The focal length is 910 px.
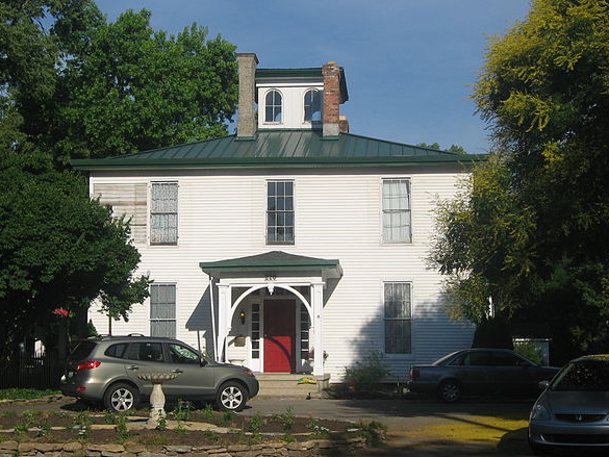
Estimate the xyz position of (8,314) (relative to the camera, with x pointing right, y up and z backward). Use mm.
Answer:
(-8198, -2397, -24990)

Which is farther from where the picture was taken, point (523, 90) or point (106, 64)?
point (106, 64)

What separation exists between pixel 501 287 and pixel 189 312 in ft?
43.3

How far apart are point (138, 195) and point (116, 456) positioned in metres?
17.9

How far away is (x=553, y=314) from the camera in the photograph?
31.0 meters

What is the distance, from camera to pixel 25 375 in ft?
90.8

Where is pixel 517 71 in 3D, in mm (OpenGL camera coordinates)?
(4324, 3188, -18664)

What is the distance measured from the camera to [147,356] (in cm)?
1962

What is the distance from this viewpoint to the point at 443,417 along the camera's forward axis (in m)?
20.2

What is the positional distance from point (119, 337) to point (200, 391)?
86.9 inches

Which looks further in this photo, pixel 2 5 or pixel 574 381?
pixel 2 5

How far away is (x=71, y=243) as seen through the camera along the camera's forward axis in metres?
23.0

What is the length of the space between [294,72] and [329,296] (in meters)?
8.94

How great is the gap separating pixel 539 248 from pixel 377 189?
12.1 metres

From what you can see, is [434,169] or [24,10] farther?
[24,10]

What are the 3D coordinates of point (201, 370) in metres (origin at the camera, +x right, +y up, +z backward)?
(-2.28, -3.14, -20.13)

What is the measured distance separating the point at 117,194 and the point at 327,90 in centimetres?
863

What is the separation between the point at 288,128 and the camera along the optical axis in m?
33.7

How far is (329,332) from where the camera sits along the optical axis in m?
29.6

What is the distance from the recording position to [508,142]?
19.8m

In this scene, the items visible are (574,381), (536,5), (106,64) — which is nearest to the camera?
(574,381)

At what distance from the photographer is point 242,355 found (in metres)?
29.2

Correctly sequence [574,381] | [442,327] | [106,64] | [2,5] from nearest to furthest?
[574,381] → [442,327] → [2,5] → [106,64]
